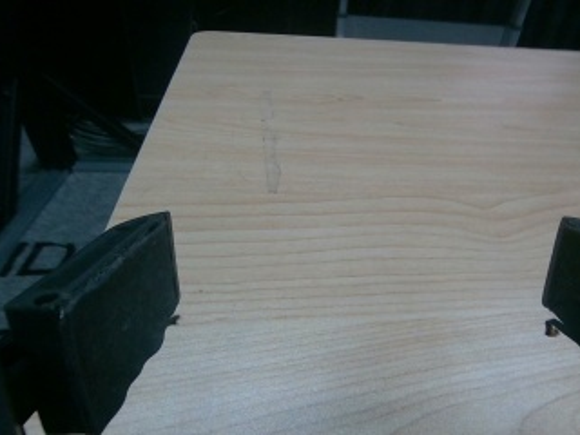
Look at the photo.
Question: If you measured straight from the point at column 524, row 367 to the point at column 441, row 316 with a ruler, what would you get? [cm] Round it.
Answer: Just about 3 cm.

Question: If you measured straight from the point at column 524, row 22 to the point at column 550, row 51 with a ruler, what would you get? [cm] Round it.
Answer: Just about 75 cm.

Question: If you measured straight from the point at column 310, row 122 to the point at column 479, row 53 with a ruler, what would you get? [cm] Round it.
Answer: Just about 32 cm.

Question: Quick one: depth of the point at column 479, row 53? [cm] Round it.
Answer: The depth is 48 cm.

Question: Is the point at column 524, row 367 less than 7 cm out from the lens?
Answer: No.

